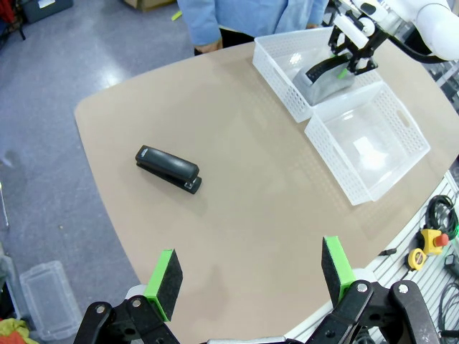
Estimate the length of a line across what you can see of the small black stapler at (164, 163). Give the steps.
Actual size: about 12.3 cm
Edges: (138, 151), (201, 182)
Size in pixels = sqrt((201 - 138)^2 + (182 - 151)^2) = 70 px
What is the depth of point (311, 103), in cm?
56.7
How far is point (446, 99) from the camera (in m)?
0.757
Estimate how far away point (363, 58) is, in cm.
48.9
